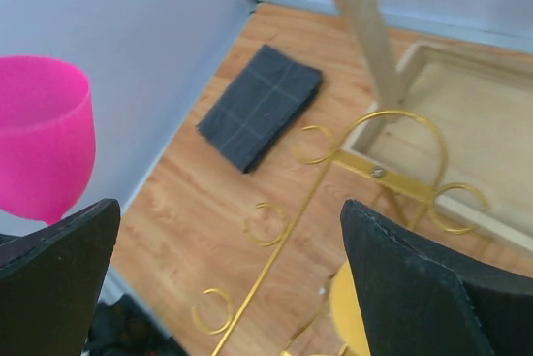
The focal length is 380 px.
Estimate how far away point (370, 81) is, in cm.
53.1
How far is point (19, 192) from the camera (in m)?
0.218
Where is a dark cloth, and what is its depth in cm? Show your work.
Position in the image: (270, 93)
Opposite edges: (220, 153), (296, 62)
Span in pixels = √((296 - 220)² + (153 - 62)²) = 119 px
True span ≈ 23.4 cm
Distance from the camera = focal length × true span / span in pixels = 380 × 23.4 / 119 = 74.7 cm
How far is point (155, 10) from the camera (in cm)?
79.8
